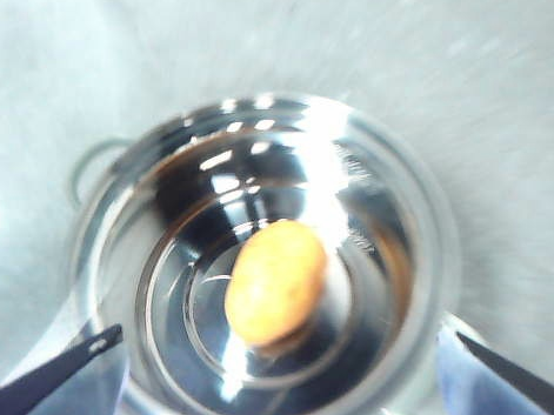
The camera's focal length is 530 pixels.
true distance the point at x=40, y=141 to the potato at x=275, y=283	33.6cm.
distance from camera to the potato at x=275, y=283	33.3cm.
the point at x=287, y=276/the point at x=427, y=323 farther from lens	The point at x=287, y=276.
real distance the point at x=427, y=323 to the point at x=228, y=72	35.9cm.
viewer distance to the point at x=228, y=72	55.3cm.
